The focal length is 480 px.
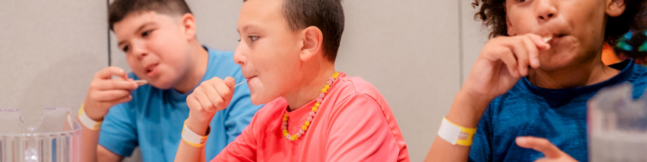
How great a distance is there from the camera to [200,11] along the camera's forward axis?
1.71 m

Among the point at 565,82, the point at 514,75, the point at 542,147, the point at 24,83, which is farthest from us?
the point at 24,83

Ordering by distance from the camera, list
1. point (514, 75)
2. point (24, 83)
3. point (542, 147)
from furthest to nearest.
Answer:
1. point (24, 83)
2. point (514, 75)
3. point (542, 147)

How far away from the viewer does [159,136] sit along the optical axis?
5.10 feet

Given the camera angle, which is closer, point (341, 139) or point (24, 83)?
point (341, 139)

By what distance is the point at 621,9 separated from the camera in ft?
2.74

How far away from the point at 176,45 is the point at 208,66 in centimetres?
13

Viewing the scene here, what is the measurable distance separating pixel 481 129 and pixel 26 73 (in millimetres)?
1472

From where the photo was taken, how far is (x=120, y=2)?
4.89 ft

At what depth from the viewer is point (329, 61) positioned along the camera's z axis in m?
1.02

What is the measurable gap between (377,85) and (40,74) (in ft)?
3.91

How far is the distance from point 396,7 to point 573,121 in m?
1.05

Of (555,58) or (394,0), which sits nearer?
(555,58)

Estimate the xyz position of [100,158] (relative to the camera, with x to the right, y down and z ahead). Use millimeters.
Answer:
(-747, 259, 1605)

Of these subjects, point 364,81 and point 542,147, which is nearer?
point 542,147

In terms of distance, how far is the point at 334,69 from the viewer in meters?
1.04

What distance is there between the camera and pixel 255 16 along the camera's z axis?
3.14 ft

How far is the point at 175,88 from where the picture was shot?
153cm

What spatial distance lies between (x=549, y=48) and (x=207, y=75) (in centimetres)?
106

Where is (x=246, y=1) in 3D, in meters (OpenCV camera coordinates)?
(-0.16, -0.17, 1.00)

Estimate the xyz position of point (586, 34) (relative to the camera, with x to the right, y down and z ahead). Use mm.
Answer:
(434, -77, 788)

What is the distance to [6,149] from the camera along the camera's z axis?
0.87 metres

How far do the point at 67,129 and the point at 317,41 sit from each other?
530mm
